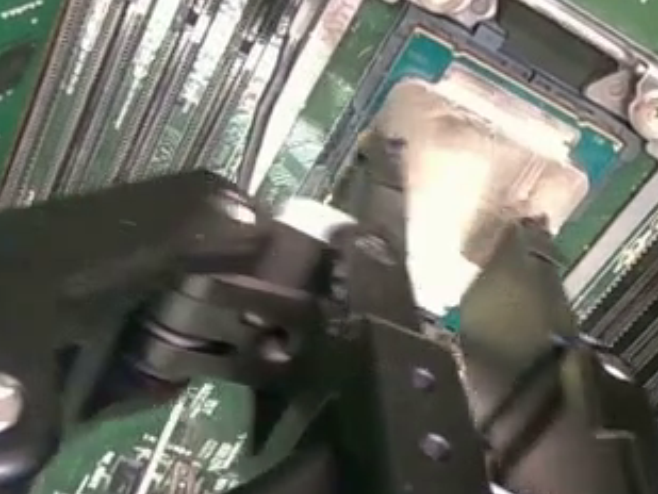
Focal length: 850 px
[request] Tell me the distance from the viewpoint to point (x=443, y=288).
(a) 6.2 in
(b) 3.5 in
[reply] (a)
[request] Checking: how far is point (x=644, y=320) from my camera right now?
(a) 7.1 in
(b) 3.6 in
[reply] (a)
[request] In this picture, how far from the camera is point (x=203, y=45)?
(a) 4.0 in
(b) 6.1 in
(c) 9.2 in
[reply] (b)
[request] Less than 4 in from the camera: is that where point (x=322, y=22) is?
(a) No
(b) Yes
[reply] (a)
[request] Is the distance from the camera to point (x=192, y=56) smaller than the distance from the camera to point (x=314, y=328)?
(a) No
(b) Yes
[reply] (a)
